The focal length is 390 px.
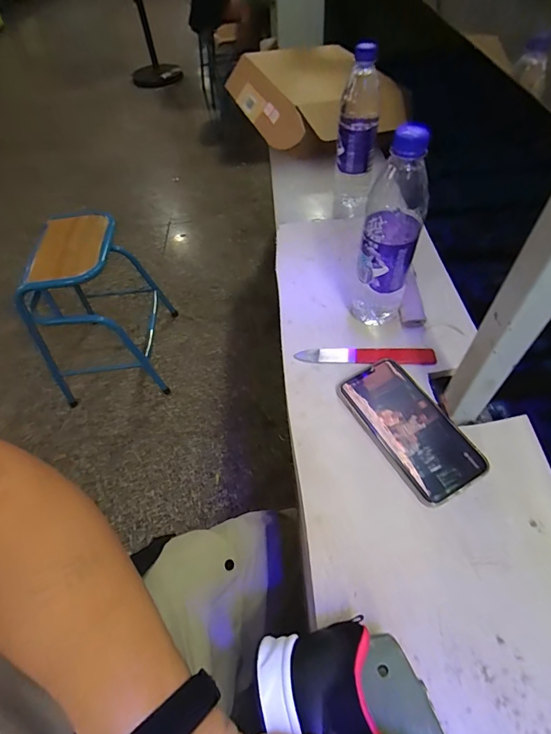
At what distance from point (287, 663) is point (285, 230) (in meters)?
0.585

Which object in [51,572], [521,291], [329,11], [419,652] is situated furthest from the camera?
[329,11]

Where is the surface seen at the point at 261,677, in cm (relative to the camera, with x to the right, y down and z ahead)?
(-0.9, 20.8, 26.0)

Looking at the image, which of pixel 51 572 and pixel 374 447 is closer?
pixel 51 572

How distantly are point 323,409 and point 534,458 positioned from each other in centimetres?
21.6

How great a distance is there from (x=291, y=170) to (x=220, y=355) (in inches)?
30.38

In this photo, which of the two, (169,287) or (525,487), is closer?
(525,487)

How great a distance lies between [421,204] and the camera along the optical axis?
0.415 meters

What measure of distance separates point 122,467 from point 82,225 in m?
0.729

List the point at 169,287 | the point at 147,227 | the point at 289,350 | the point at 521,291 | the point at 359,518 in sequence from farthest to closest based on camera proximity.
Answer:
the point at 147,227
the point at 169,287
the point at 289,350
the point at 359,518
the point at 521,291

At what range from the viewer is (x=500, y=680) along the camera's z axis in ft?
0.991

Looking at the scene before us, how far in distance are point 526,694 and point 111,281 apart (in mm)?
1842

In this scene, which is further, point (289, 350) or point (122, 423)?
point (122, 423)

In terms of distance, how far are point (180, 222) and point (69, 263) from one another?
3.250ft

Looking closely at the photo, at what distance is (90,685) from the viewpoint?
0.725ft

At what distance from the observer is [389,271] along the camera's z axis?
0.438 metres

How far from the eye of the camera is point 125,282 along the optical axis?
173.8cm

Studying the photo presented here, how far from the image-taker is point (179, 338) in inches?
58.58

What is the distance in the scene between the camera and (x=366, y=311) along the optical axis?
1.712 feet

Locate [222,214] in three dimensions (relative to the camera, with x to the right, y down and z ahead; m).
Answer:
(-0.272, -0.777, 1.980)

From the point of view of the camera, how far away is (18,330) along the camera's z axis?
1532 millimetres

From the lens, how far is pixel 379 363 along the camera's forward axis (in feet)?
1.537

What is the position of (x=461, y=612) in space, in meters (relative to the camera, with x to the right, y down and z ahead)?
(0.157, 0.208, 0.329)
